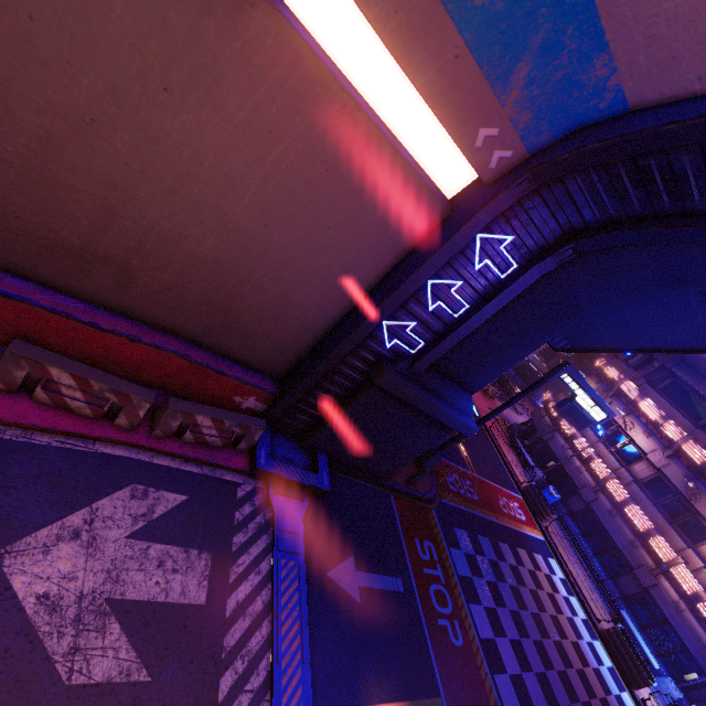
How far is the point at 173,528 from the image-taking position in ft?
23.1

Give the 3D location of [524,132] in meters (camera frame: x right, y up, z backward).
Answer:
(3.04, 3.90, -6.26)

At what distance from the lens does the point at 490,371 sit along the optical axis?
1061cm

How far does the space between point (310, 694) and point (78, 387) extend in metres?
7.36

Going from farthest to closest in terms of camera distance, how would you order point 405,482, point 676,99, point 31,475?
point 405,482 > point 31,475 > point 676,99

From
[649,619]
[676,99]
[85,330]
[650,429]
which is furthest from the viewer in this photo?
[650,429]

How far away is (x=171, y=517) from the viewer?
7133 mm

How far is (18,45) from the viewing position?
462 centimetres

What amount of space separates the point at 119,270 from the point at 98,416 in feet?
9.73

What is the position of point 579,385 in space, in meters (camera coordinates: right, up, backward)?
(8.91, -1.28, -13.88)

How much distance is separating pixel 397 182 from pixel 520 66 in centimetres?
254

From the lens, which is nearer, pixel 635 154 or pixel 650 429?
pixel 635 154

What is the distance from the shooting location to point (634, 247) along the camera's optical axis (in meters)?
7.62

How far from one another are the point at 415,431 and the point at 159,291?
26.6 ft

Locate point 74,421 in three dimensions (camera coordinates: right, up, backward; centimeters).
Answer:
(-543, -134, -688)

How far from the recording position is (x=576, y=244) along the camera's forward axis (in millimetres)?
7605

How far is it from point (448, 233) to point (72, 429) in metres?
8.41

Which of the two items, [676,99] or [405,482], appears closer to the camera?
[676,99]

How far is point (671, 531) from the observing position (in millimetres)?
20281

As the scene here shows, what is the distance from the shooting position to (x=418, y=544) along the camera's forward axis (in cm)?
1219

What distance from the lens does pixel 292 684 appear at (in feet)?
21.9

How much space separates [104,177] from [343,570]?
33.0ft

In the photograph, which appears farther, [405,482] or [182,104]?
[405,482]
